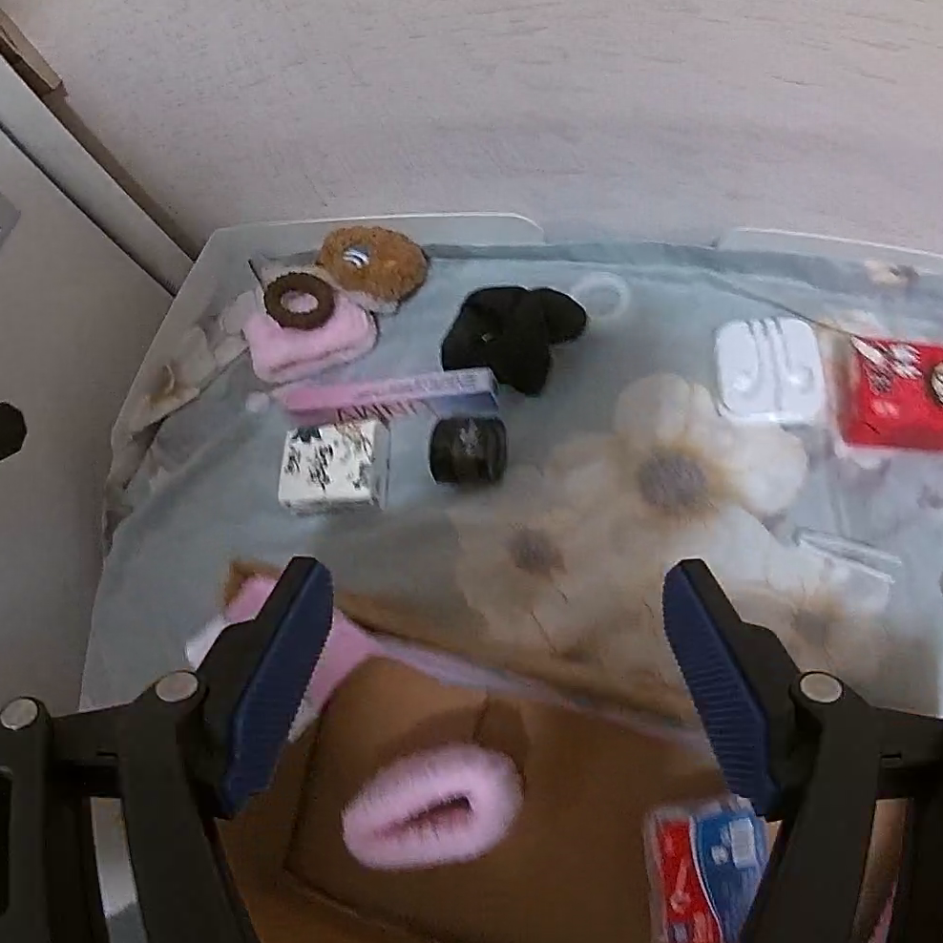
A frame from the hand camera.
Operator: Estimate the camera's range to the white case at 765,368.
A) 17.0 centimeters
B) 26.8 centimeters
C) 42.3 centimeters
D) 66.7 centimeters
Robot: B) 26.8 centimeters
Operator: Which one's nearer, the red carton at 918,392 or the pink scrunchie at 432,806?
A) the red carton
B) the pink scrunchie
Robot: B) the pink scrunchie
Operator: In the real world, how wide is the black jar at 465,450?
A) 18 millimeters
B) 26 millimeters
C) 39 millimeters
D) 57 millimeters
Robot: C) 39 millimeters
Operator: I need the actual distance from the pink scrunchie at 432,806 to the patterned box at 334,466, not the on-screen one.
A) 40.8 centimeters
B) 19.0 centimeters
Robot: B) 19.0 centimeters
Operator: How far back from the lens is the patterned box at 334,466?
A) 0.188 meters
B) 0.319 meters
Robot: B) 0.319 meters
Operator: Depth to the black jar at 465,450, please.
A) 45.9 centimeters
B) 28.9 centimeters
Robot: B) 28.9 centimeters
